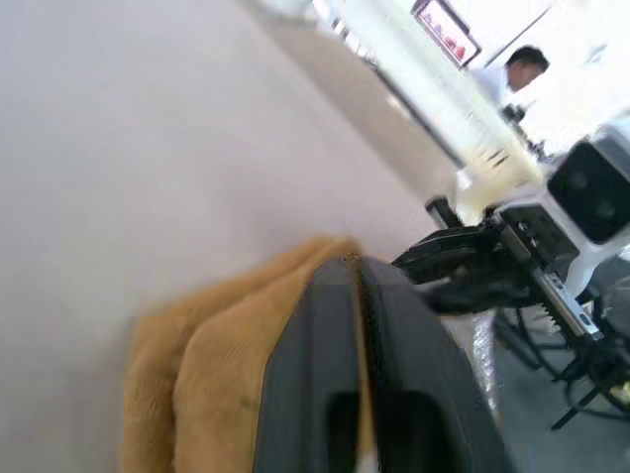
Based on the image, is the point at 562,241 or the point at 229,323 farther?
the point at 562,241

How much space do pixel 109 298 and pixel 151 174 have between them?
69mm

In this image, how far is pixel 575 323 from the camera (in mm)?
177

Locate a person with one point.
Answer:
(516,68)

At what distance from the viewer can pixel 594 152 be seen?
17.6 centimetres

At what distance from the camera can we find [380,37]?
1.236 ft

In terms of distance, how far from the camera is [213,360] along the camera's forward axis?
0.119 meters

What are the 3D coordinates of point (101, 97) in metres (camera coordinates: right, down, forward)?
(-0.103, -0.067, 0.186)

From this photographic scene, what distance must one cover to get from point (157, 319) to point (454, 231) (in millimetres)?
155

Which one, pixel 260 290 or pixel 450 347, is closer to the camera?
pixel 450 347

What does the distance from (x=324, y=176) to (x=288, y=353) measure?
0.240 meters

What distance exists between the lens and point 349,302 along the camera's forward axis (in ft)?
0.245

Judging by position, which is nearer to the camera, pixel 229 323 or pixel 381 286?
pixel 381 286

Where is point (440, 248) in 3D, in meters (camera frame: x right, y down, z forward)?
(0.064, 0.006, 0.199)

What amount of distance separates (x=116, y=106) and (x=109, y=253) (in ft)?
0.284

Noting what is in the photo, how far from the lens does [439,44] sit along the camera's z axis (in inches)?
13.89

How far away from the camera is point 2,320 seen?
0.353 feet

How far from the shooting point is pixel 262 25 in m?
0.401
